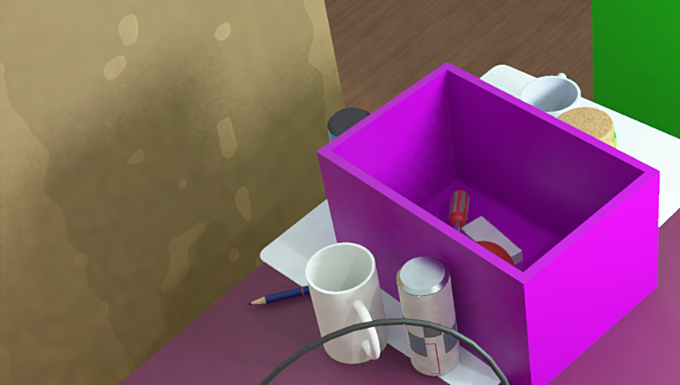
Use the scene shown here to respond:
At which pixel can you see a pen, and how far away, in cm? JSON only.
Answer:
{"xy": [282, 295], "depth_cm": 135.0}

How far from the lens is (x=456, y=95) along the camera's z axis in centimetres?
136.1

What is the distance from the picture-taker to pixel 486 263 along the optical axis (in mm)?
1122

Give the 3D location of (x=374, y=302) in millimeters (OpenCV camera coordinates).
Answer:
(36, 115, 1231)

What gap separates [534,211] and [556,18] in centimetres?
175.0

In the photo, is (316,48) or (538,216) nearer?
(538,216)

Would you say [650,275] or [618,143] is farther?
[618,143]

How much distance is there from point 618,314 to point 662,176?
23.5cm

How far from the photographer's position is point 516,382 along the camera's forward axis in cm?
121.3

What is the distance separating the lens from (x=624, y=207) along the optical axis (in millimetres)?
1154

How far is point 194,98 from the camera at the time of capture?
5.616 feet

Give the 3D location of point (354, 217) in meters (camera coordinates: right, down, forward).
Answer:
(0.015, 0.028, 1.296)

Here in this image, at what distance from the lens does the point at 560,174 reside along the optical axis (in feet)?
4.227

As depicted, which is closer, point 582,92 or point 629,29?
point 629,29

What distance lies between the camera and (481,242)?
1275mm

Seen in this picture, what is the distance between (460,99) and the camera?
1.359 meters

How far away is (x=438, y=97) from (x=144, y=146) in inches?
19.90

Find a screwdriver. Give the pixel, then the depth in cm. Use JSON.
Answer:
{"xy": [459, 209], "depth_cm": 136.7}

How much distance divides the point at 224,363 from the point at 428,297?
0.893ft
